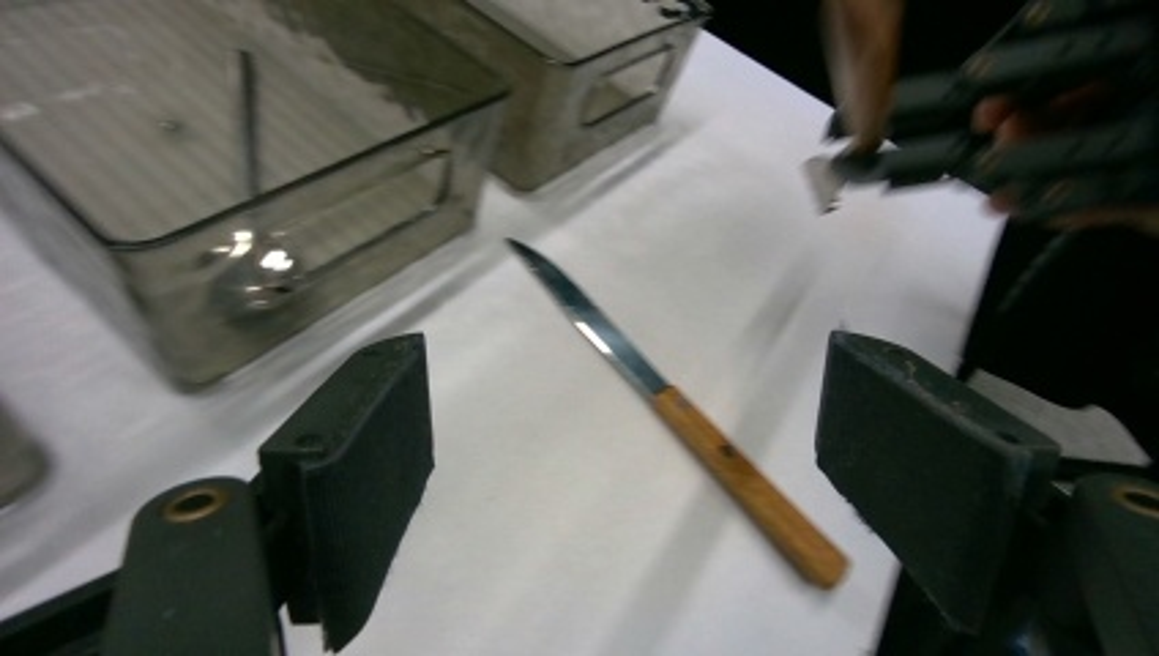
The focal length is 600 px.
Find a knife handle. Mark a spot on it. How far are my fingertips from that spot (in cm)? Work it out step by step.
Where the fingertips would meet: at (629, 368), depth ~ 11.4 cm
Knife handle: at (818, 561), depth ~ 22.2 cm
Ahead = object depth - fingertip depth = 22.2 - 11.4 = 10.8 cm
Right of the fingertips ~ 8.0 cm
Down from the fingertips ~ 8.0 cm
Total distance = sqrt(ahead**2 + right**2 + down**2) = sqrt(10.8**2 + 8.0**2 + 8.0**2) = 15.6 cm
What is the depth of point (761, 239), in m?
0.358
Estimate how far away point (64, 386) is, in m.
0.197
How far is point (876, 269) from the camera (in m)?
0.372
